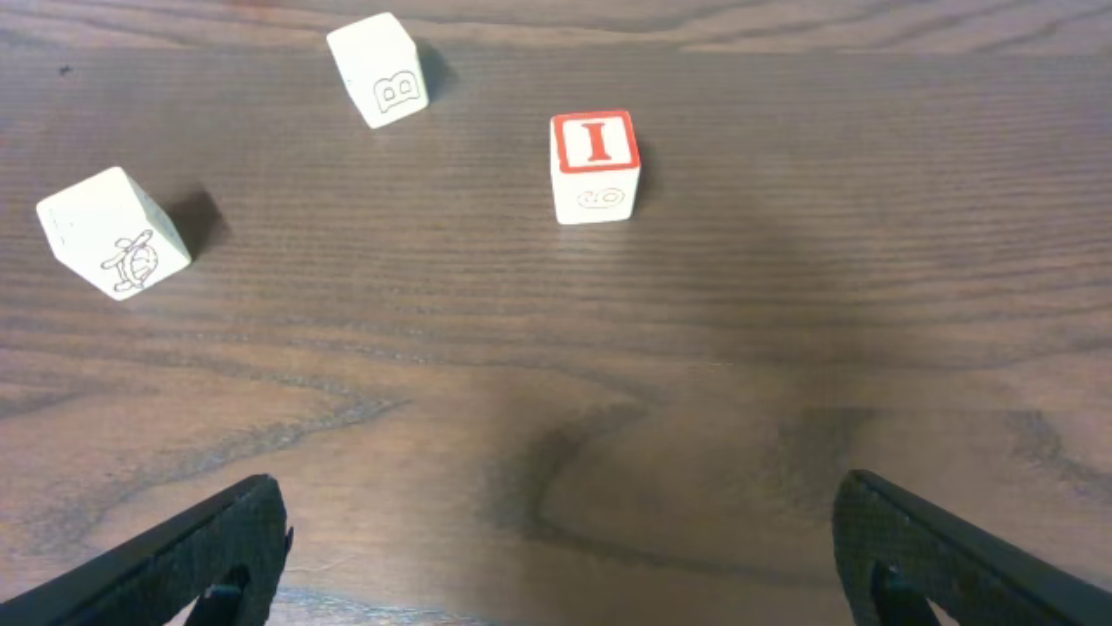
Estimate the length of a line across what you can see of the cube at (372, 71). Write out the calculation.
Actual span ≈ 3.2 cm
Edge pixels: (346, 83), (416, 53)
Span in the image = √((416 − 346)² + (83 − 53)²) = 76 px
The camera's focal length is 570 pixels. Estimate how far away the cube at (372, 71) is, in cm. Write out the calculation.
Distance = focal length × actual span ÷ span in the image = 570 × 3.2 ÷ 76 = 24.0 cm
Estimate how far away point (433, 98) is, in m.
0.260
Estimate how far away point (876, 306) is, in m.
0.208
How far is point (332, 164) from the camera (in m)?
0.242
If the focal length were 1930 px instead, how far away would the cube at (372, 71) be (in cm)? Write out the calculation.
Distance = focal length × actual span ÷ span in the image = 1930 × 3.2 ÷ 76 = 81.3 cm
